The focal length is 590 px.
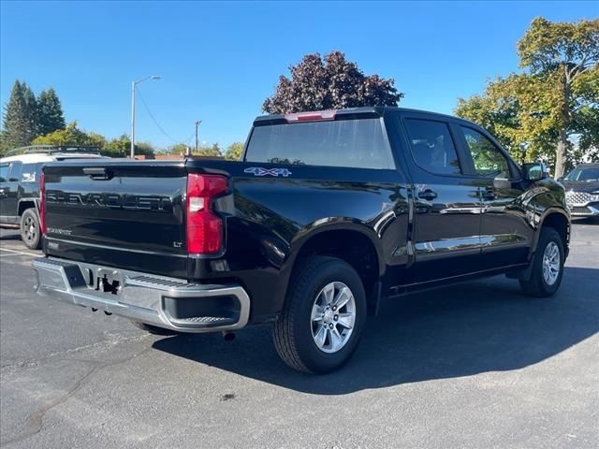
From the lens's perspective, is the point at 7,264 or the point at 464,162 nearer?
the point at 464,162

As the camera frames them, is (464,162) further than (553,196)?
No

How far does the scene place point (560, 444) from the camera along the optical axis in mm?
3293

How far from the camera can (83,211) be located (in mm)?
4355

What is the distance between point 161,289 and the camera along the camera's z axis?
3643 mm

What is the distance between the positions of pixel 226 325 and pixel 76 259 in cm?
152

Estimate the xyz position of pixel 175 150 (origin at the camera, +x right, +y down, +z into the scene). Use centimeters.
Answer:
(-932, -559, 4453)

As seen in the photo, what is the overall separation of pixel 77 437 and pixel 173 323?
839 mm

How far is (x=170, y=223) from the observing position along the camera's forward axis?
3.71 metres

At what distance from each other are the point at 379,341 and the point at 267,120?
8.00 ft

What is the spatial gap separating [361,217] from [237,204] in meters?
1.16

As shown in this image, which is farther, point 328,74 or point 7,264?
point 328,74

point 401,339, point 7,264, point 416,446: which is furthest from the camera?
point 7,264

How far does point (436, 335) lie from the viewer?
17.9 ft

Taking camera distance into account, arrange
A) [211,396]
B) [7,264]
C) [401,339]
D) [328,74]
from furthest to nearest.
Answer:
[328,74] > [7,264] > [401,339] > [211,396]

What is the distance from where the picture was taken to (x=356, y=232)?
4.53 meters

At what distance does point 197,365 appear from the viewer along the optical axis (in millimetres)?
4656

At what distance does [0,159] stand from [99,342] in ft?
32.2

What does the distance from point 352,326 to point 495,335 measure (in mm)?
1694

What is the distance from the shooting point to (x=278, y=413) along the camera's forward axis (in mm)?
3730

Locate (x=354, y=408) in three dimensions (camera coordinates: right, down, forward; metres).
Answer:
(0.35, 1.18, 3.80)

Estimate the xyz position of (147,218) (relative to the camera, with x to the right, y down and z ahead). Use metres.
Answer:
(-0.99, -0.04, 3.87)

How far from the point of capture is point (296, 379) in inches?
170
